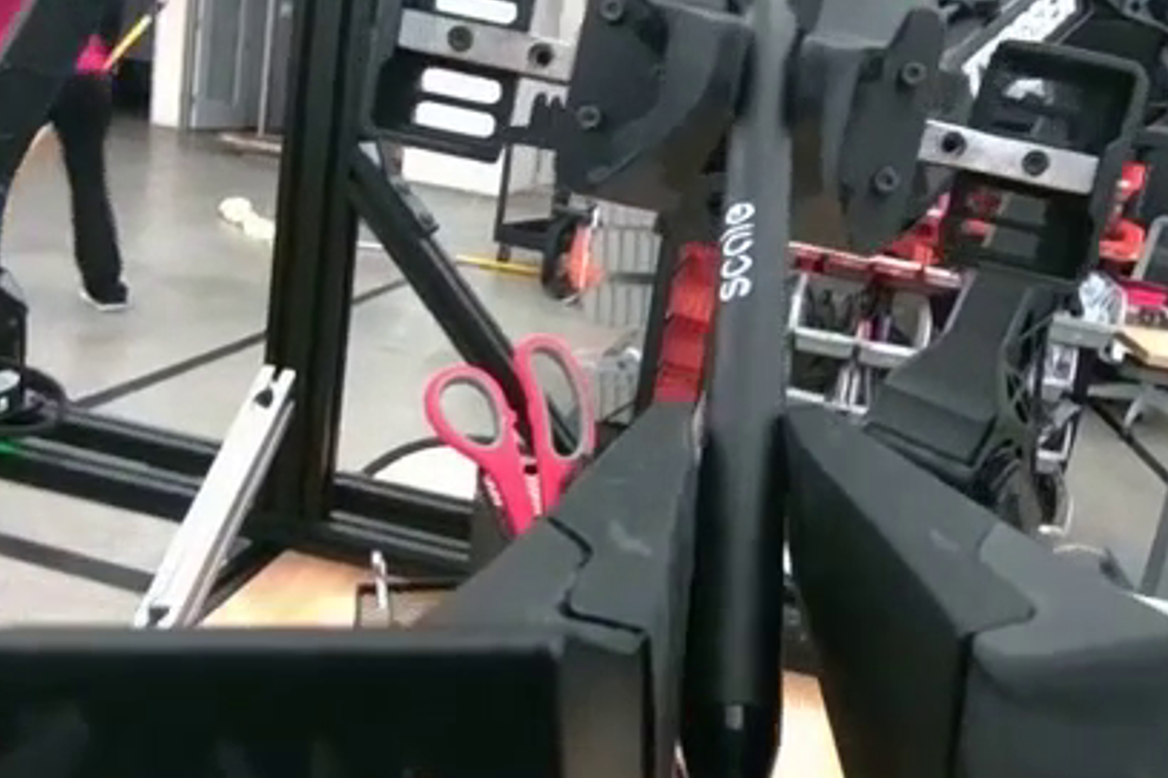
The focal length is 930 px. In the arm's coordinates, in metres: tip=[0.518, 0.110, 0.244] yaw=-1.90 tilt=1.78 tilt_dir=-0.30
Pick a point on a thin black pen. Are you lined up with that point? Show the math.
Thin black pen: pixel (733, 248)
Where the gripper would land, going straight down: (734, 438)
Offset right in the picture ≈ -0.002 m
Offset up in the picture ≈ 0.017 m
Picture right, in the arm's axes = (cos(yaw), sin(yaw)) = (cos(-1.90), sin(-1.90)) = (-0.323, -0.946)
Picture up, in the arm's axes = (-sin(yaw), cos(yaw)) = (0.946, -0.323)
Move = offset right × picture right + offset up × picture up = -0.002 × (-0.323, -0.946) + 0.017 × (0.946, -0.323) = (0.017, -0.004) m
Target = tip + move = (0.518, 0.110) + (0.017, -0.004) = (0.535, 0.106) m
Distance to move = √(0.017² + (-0.004)²) = 0.017 m
Lined up (within 0.02 m)? 0.017 < 0.02, so yes
